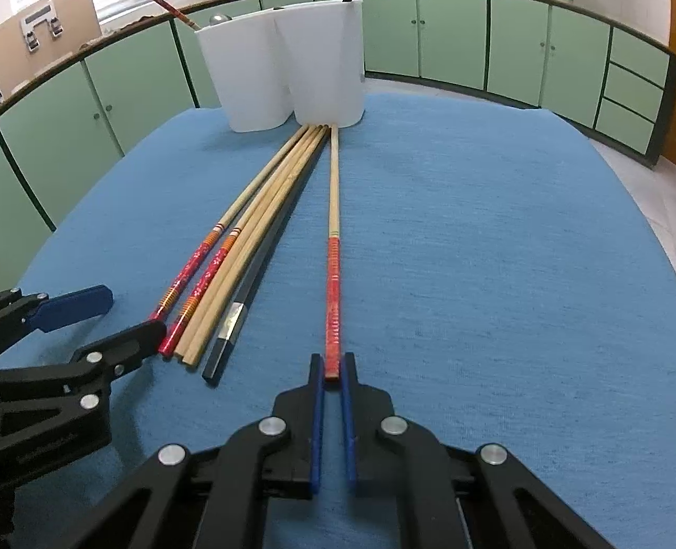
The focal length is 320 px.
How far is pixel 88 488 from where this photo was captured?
0.091 meters

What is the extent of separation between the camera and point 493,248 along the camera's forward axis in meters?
0.165

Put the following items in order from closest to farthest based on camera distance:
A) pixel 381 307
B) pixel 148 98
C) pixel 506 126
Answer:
pixel 381 307
pixel 506 126
pixel 148 98

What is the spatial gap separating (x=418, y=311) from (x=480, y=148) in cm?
17.8

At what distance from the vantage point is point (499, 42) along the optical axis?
4.408 ft

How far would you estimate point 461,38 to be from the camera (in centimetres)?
148.1

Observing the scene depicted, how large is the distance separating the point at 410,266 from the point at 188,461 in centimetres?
13.3

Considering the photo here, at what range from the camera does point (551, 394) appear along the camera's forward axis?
0.108m

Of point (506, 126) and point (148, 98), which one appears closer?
point (506, 126)

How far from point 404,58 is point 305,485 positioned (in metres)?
2.386

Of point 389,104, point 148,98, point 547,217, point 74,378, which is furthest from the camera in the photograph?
point 148,98

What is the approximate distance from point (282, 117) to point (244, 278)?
8.20 inches

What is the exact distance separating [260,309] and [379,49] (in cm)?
239.6

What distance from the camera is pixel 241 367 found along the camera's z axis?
13.4 centimetres

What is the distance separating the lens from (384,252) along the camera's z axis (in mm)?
170

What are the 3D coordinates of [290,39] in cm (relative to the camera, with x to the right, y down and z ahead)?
(-3.8, -19.7, 21.5)

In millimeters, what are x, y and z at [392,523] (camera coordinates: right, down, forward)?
(19, 86, 86)

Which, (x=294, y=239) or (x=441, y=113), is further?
(x=441, y=113)

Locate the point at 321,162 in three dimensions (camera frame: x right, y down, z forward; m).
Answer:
(-0.012, -0.087, 0.239)

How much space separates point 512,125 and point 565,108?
1.766m

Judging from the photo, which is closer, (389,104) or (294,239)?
(294,239)

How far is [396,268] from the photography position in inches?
6.36

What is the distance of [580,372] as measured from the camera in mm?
111
